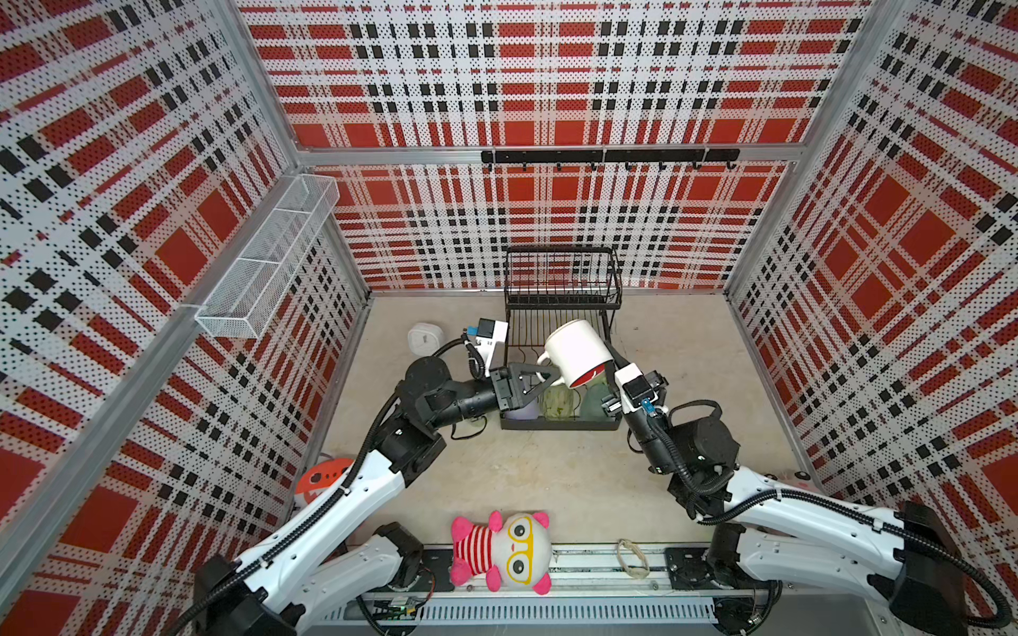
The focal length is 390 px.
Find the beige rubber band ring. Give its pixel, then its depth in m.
(636, 573), 0.730 m
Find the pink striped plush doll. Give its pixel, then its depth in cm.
(518, 553), 70.3 cm
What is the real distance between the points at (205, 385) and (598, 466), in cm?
78.1
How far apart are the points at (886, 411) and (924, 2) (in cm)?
71.3
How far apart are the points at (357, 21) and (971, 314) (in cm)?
115.1
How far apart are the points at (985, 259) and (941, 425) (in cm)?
26.9
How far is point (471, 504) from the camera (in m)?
0.84
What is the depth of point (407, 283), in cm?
126.8
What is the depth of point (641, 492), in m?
0.86
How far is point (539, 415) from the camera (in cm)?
93.0
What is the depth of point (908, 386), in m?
0.69
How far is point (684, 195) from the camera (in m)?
1.03
